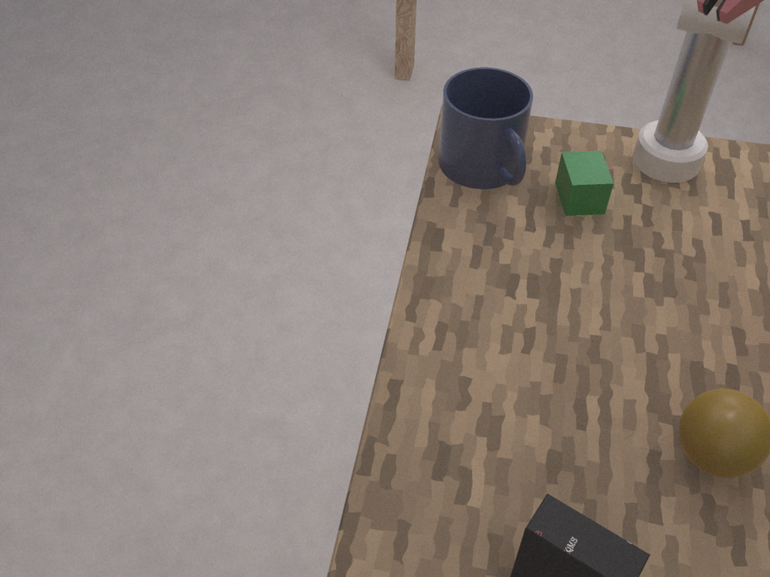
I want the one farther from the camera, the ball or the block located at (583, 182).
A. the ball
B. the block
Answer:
B.
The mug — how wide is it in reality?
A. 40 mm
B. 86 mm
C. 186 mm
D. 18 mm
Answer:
B.
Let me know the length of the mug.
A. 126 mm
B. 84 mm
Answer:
A.
